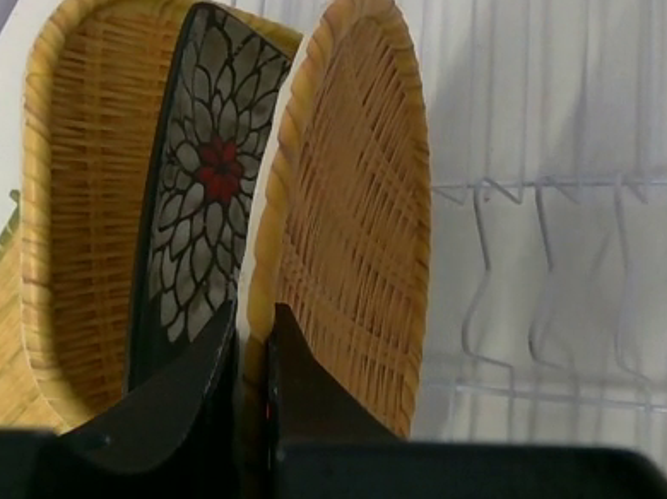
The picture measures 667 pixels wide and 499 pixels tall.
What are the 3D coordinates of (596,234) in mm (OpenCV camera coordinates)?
(137, -8, 363)

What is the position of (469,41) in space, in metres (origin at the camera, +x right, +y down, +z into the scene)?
(0.082, -0.126, 0.408)

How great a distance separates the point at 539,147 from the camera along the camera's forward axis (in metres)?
0.382

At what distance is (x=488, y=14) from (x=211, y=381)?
0.368m

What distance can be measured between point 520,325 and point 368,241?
0.566 feet

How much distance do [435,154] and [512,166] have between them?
0.045 m

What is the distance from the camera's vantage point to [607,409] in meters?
0.345

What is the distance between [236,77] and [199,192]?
0.166 ft

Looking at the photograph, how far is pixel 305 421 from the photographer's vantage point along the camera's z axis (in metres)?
0.083

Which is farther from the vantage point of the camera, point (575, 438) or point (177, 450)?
point (575, 438)

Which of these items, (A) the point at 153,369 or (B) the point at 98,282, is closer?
(A) the point at 153,369

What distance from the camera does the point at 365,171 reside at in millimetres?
217

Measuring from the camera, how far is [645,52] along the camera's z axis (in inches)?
14.62

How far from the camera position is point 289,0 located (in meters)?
0.460

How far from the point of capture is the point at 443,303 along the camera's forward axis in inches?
15.08

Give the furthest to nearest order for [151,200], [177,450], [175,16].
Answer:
[175,16]
[151,200]
[177,450]

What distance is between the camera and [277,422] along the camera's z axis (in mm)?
82

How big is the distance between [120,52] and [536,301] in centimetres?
24.4

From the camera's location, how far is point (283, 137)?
0.411 ft

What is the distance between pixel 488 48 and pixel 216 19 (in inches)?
8.35

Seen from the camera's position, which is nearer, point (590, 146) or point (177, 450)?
point (177, 450)

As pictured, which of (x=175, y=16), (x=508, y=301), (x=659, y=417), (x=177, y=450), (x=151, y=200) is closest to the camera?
(x=177, y=450)

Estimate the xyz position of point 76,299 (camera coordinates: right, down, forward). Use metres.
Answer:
(-0.099, 0.019, 0.251)
